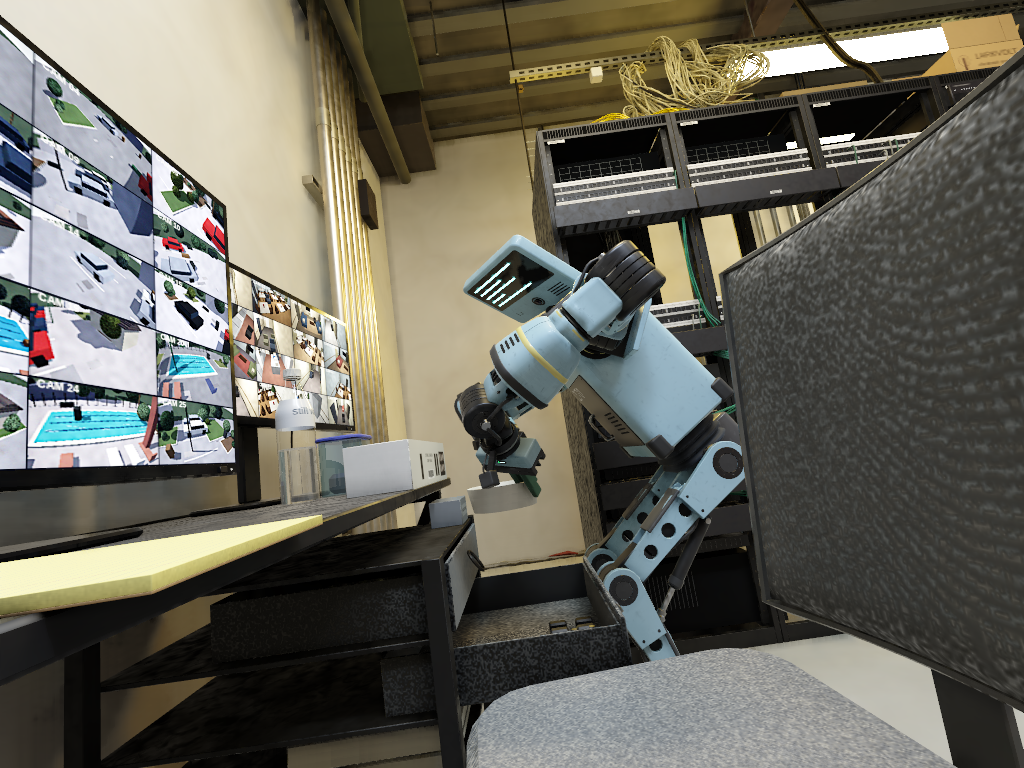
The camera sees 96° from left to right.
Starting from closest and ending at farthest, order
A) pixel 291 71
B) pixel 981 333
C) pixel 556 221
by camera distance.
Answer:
pixel 981 333
pixel 556 221
pixel 291 71

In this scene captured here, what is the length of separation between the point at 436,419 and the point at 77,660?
2783 mm

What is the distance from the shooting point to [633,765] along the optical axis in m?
0.452

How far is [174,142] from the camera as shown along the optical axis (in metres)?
1.255

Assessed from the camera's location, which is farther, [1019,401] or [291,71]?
[291,71]

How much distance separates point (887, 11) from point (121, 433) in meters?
4.689

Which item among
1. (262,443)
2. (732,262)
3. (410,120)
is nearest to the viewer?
(262,443)

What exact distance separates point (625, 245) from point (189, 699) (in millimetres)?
1096

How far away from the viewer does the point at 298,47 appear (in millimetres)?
2313

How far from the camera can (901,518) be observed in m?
0.483

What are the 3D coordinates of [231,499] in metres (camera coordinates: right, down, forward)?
(-0.780, 0.321, 1.280)

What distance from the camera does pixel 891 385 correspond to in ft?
1.602

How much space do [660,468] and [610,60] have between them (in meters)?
2.232

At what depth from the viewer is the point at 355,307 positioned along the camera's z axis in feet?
7.527

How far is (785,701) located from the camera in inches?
20.43

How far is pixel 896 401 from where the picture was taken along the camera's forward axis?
483mm

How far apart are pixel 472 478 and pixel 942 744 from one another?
264.6 centimetres

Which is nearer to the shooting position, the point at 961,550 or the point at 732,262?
the point at 961,550

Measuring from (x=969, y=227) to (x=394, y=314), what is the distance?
11.283 feet

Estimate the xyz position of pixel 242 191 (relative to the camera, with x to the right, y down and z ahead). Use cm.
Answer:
(-92.2, -65.8, 157.4)

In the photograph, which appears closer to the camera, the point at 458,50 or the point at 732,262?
the point at 458,50

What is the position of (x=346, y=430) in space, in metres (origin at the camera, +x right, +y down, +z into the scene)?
(-0.542, 0.152, 1.507)

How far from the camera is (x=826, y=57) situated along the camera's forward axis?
247.8cm
